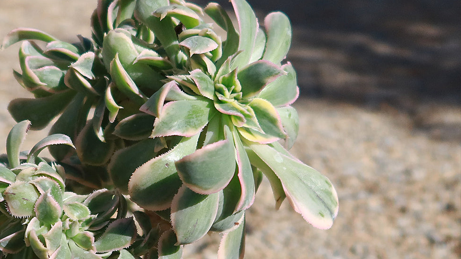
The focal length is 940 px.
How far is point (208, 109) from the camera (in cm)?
42.0
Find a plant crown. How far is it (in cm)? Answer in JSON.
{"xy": [126, 188], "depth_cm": 45.8}
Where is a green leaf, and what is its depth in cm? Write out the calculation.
Pixel: (300, 185)
Endpoints: (255, 145), (334, 219)
Size in pixels = √((334 - 255)² + (219 - 145)²) = 108 px
Real size ≈ 4.9 cm
Distance = focal length · real size / size in pixels = 940 · 4.9 / 108 = 42.6 cm
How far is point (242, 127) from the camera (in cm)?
42.3
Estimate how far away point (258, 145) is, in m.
0.432
